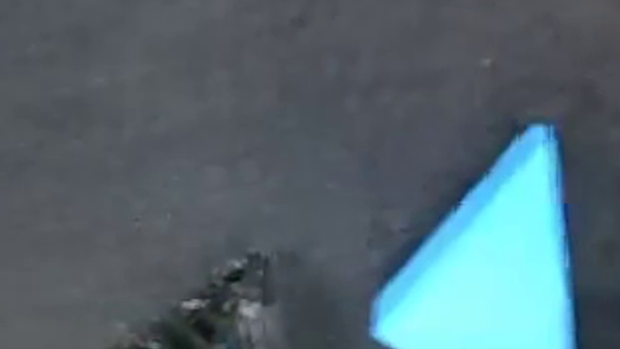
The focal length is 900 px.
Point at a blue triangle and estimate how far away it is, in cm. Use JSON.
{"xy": [497, 288], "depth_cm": 11.4}
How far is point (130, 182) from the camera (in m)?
0.12
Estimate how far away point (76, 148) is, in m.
0.12
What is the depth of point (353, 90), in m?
0.11
